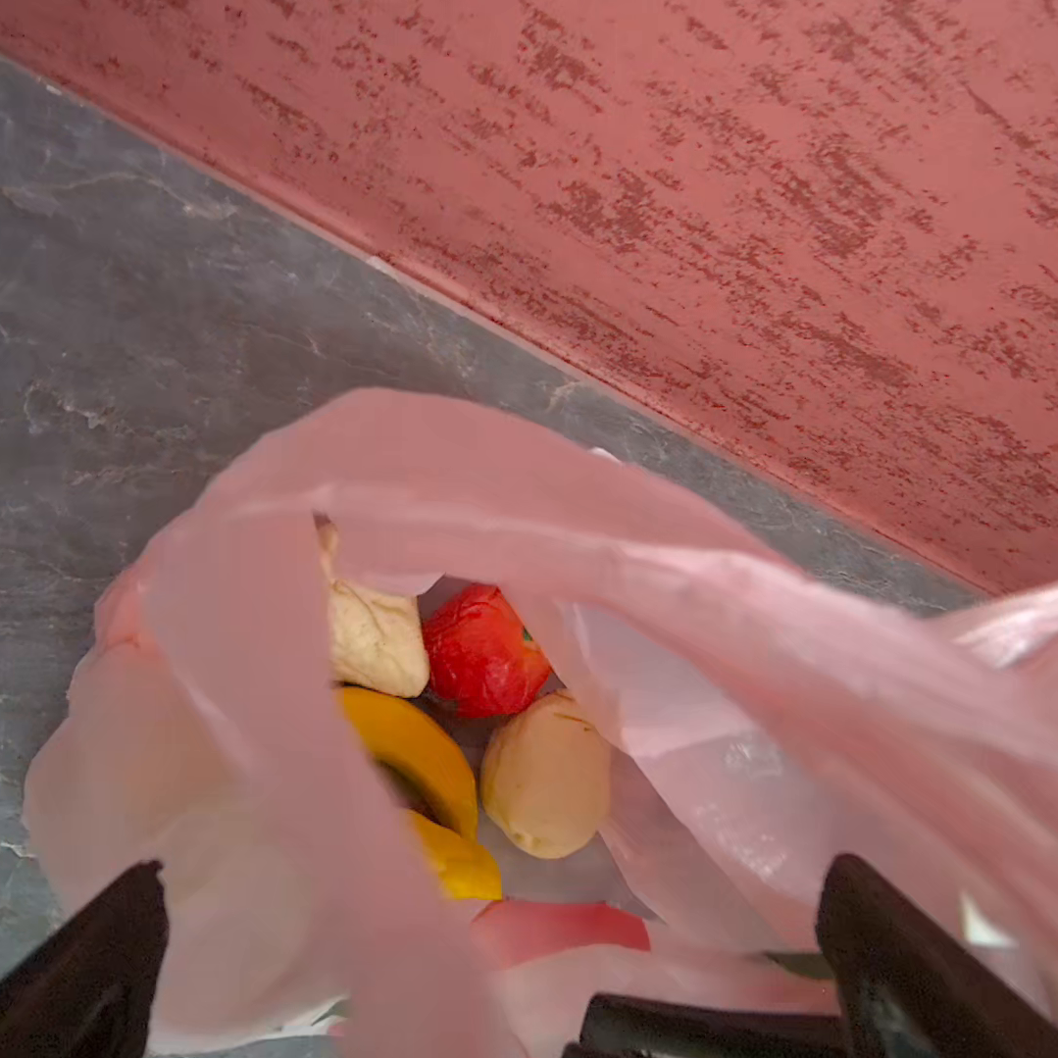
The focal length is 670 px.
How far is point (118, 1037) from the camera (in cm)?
8.4
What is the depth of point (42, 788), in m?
0.264
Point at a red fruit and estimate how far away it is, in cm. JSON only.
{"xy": [491, 668], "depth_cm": 32.4}
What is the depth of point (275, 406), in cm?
39.9
